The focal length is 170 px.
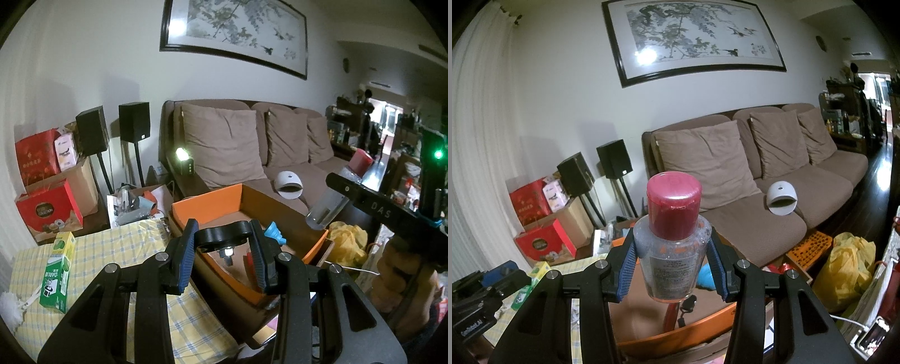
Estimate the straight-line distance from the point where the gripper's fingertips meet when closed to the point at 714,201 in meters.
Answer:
0.824

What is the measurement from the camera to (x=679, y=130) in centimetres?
104.9

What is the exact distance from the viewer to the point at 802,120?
1.063 metres

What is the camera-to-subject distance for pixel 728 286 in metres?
0.066

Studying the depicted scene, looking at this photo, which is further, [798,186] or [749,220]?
[798,186]

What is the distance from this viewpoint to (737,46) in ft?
3.605

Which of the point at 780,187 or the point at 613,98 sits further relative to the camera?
the point at 613,98

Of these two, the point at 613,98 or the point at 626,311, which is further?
the point at 613,98

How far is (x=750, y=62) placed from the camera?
3.825ft

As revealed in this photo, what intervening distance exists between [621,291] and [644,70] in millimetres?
1336

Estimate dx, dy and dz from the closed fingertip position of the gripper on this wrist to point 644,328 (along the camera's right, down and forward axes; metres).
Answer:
(-0.054, 0.237, 0.113)

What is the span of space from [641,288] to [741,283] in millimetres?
363

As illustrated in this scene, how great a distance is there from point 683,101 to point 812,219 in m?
1.138

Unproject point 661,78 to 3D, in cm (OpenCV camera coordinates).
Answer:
(-7.4, -78.5, 109.1)

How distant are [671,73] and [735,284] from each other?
1.354 metres

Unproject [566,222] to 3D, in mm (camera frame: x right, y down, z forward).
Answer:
(-587, 204, 821)

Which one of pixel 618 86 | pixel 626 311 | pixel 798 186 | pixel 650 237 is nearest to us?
pixel 650 237

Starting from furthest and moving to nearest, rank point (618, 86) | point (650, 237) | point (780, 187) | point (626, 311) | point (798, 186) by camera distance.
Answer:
1. point (618, 86)
2. point (798, 186)
3. point (780, 187)
4. point (626, 311)
5. point (650, 237)

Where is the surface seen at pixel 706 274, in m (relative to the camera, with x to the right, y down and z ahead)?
(0.069, 0.177, 0.306)

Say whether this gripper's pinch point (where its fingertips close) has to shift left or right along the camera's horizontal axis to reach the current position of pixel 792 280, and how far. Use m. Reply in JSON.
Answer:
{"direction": "right", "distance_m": 0.056}

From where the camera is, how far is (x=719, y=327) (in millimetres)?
186

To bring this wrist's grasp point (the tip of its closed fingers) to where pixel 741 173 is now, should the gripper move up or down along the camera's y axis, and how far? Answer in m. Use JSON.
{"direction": "up", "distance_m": 0.109}

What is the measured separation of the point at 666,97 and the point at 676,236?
4.096 ft

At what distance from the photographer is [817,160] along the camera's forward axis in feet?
3.451

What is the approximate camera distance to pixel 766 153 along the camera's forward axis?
1053 millimetres

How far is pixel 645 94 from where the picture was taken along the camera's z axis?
3.624 ft

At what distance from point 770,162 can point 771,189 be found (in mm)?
369
